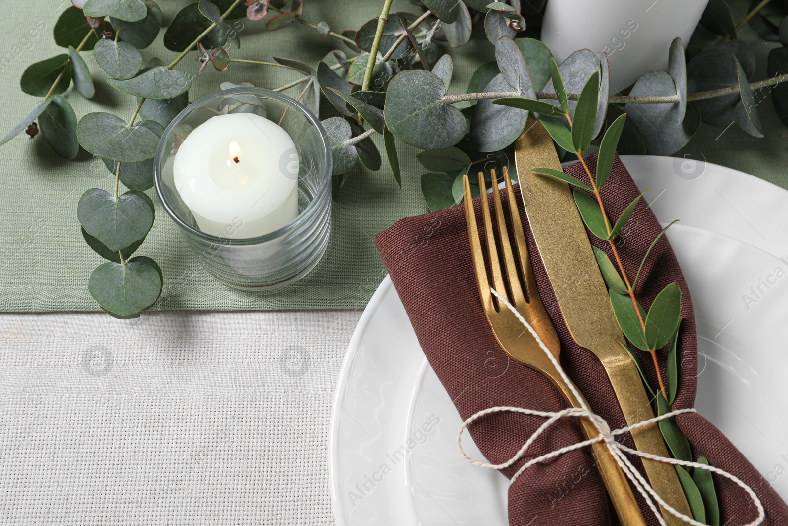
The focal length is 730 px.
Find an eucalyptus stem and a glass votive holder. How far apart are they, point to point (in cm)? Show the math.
Eucalyptus stem: at (623, 271), depth ≈ 29.0 cm
Glass votive holder: at (275, 244), depth ≈ 30.0 cm
Gap in the image plane ≈ 14.0 cm
Depth gap = 30.0 - 29.0 = 1.0 cm
Distance = sqrt(gap in the image plane^2 + depth gap^2) = sqrt(14.0^2 + 1.0^2) = 14.0 cm
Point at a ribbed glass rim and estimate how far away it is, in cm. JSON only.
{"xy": [271, 234], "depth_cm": 28.7}
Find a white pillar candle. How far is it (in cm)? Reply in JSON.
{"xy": [238, 175], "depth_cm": 29.6}
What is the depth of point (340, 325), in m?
0.34
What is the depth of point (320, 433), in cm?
32.3
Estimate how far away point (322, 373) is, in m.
0.33
